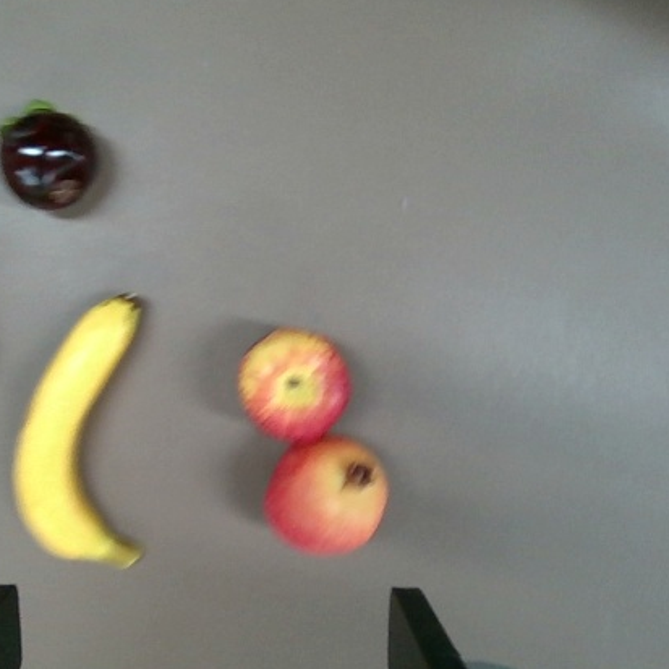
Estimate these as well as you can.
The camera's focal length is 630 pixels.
If the image's left-right axis were kept as is, which side of the apple at x=294, y=383 would the dark purple fruit at x=49, y=159 be on: left or right?
Left
Answer false or true: in the wrist camera view, the gripper is to the right of the apple at x=294, y=383.
False
In pixel coordinates, is x of the dark purple fruit at x=49, y=159 minus x of the dark nub at x=362, y=473 negative or positive?
Negative
Along the camera's left-right direction, which way would the yellow banana at x=68, y=434 have to move to get closer to the dark nub at x=362, y=473: right or left?
Right
